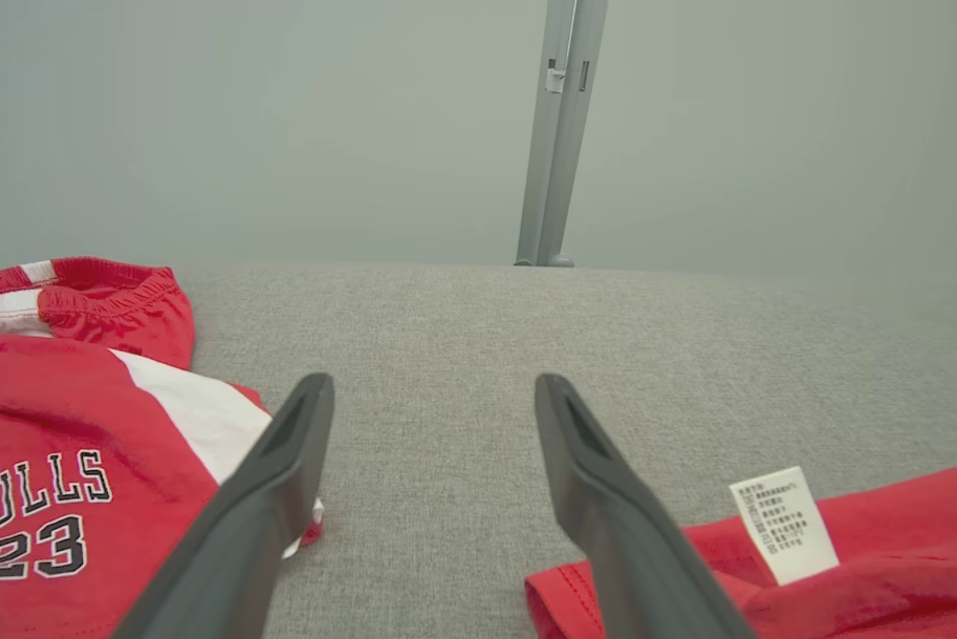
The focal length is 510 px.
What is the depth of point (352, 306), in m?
0.355
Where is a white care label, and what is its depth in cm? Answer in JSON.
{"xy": [779, 512], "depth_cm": 16.5}
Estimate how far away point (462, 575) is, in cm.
19.2
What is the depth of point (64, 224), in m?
0.738
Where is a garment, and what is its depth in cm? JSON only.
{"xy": [928, 638], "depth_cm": 15.2}
